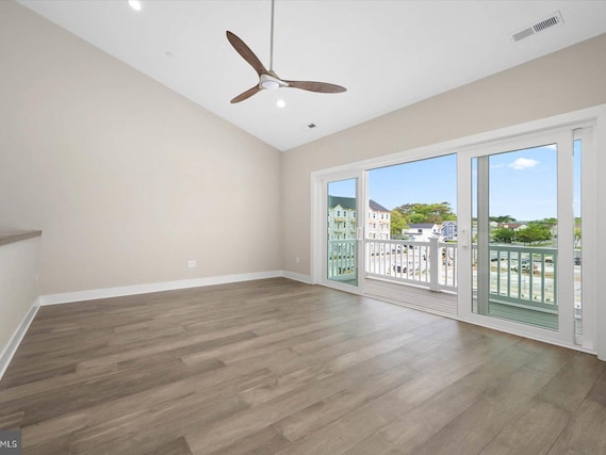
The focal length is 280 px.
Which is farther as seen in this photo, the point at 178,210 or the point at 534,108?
the point at 178,210

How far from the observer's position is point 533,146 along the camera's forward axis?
296cm

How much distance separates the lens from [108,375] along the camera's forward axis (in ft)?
6.56

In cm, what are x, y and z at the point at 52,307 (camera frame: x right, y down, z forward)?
(-344, 110, 360)

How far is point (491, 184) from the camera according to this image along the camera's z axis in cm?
324

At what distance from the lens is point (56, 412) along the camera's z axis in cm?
156

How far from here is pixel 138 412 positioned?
1.60 metres

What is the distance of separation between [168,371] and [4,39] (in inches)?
189

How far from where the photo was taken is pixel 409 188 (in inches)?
333

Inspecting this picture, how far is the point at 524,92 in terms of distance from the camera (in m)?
2.92

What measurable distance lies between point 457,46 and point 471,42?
12cm

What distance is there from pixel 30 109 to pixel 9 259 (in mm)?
2612

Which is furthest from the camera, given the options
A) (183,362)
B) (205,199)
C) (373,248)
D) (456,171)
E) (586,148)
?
(373,248)

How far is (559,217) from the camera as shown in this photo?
2.79 metres

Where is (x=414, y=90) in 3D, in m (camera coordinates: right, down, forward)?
(1.39, -1.73, 3.57)

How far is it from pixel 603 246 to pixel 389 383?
222cm

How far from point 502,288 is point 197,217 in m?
4.66

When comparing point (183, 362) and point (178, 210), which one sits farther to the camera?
point (178, 210)

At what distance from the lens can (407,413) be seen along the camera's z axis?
66.5 inches

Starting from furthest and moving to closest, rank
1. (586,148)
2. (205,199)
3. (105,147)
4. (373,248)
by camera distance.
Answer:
(373,248) → (205,199) → (105,147) → (586,148)

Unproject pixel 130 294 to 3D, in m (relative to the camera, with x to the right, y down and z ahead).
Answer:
(-2.81, 1.09, 4.32)

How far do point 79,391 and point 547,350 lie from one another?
3.88m
